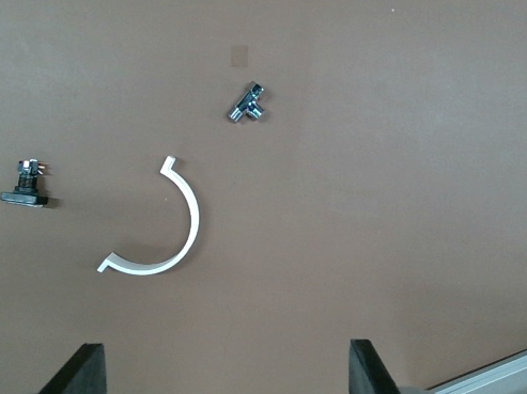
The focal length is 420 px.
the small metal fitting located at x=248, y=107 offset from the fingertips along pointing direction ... 0.41 meters
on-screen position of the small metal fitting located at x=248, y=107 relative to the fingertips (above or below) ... above
